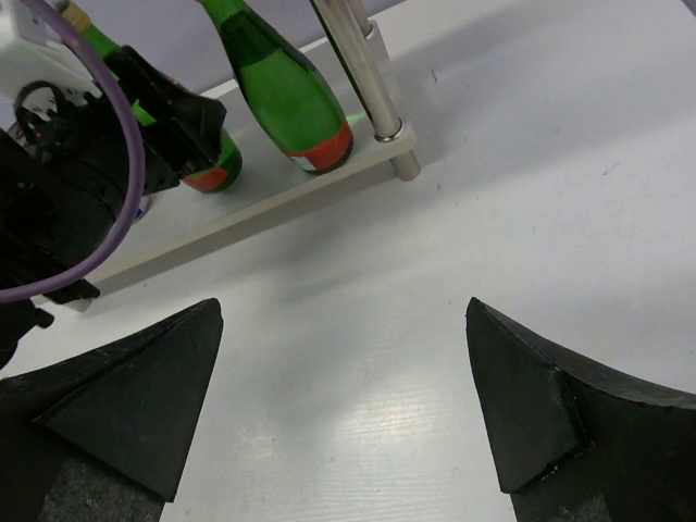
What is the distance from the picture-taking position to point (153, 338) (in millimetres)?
105

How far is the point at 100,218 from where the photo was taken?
0.274m

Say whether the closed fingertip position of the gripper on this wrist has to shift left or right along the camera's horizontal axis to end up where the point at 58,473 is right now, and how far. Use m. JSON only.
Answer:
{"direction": "left", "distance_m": 0.045}

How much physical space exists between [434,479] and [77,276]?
275 mm

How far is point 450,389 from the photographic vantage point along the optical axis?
338 mm

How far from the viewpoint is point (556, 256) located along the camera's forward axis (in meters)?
0.352

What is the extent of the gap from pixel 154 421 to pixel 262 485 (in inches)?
11.87

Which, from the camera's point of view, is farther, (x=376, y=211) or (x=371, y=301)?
(x=376, y=211)

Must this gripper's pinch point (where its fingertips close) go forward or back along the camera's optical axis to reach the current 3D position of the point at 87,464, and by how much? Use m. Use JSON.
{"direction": "back", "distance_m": 0.071}

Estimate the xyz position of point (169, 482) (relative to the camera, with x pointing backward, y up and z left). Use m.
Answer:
(-0.111, -0.059, 0.049)

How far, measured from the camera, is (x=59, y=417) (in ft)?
0.233

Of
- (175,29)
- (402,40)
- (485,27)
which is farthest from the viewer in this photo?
(175,29)

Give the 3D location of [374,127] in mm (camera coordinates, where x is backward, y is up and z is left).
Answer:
(-386, 118, -16)

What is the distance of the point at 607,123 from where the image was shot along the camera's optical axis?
38.5 cm

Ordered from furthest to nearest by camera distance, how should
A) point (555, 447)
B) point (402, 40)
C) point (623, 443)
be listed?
point (402, 40) > point (555, 447) > point (623, 443)

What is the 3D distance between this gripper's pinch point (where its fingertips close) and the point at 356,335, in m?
0.245

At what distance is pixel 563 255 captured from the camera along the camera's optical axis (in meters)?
0.349

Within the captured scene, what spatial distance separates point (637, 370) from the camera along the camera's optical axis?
0.969 feet

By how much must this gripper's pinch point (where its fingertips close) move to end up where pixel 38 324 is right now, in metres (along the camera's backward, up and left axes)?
(-0.105, -0.021, 0.186)

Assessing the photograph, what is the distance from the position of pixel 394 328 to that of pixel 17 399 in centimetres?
32.8

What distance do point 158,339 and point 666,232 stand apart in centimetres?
36.5

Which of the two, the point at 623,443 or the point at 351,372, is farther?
the point at 351,372

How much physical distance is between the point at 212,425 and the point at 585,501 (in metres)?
0.393

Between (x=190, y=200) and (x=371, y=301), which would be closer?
(x=371, y=301)

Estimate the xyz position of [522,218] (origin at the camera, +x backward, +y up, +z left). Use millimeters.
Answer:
(-377, 36, -146)

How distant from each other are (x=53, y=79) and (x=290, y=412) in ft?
1.007

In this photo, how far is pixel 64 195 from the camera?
25.6 cm
